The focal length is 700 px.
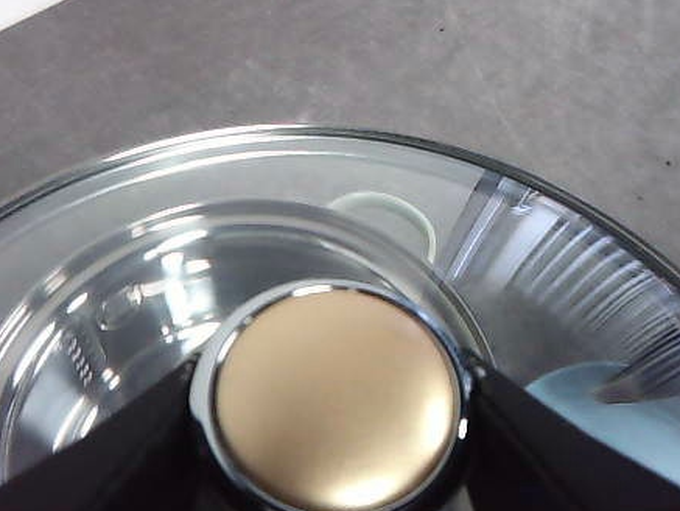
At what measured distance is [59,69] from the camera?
63.4 centimetres

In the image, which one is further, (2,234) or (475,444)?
(2,234)

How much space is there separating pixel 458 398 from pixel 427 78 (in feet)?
1.900

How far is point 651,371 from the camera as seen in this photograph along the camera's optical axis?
164 mm

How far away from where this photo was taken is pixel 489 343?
17.8 cm

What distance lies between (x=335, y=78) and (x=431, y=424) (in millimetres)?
576

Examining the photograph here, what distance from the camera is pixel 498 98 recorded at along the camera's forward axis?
0.639m

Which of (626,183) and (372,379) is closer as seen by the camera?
(372,379)

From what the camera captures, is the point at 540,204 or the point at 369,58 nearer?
the point at 540,204

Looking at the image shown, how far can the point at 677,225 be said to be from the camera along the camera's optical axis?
56.1 centimetres

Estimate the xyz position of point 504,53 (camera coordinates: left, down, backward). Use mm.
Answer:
(-158, -194, -674)

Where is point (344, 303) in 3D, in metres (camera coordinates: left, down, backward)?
(-0.001, 0.008, -0.112)

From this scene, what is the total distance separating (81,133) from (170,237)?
18.08 inches

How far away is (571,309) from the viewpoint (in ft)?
0.575

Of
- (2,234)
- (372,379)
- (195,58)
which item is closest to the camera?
(372,379)

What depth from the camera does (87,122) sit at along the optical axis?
59.8 cm

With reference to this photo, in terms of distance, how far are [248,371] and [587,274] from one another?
0.104 meters

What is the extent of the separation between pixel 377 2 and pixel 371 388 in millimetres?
673

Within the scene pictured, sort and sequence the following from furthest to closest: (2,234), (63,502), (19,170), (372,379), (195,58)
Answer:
1. (195,58)
2. (19,170)
3. (2,234)
4. (372,379)
5. (63,502)

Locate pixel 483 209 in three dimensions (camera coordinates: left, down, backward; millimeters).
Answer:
(-38, -12, -186)

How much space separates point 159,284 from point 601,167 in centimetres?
50.2

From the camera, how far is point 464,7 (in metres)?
0.715

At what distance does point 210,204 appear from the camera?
18.0cm
